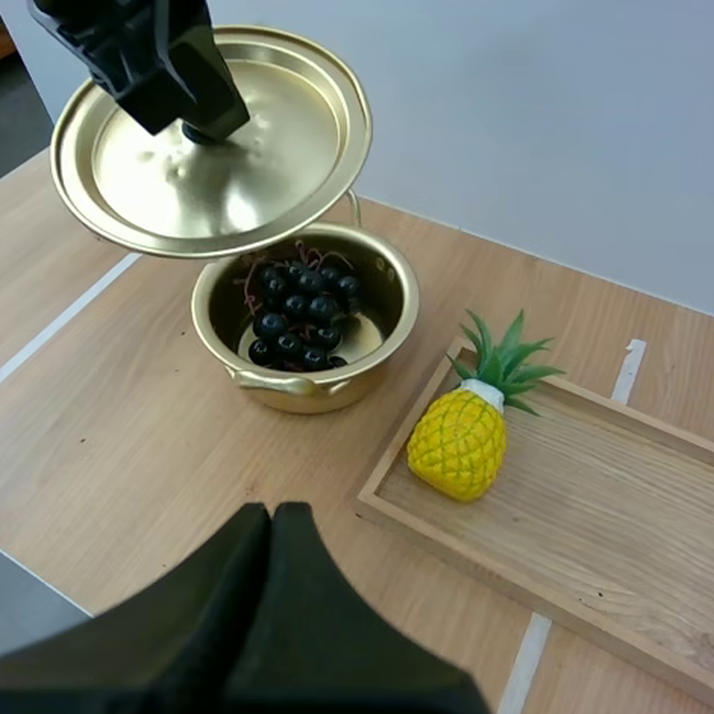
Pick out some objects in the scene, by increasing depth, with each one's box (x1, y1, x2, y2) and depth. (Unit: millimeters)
1. yellow toy pineapple: [408, 311, 562, 502], 360 mm
2. gold metal pot: [193, 223, 418, 414], 454 mm

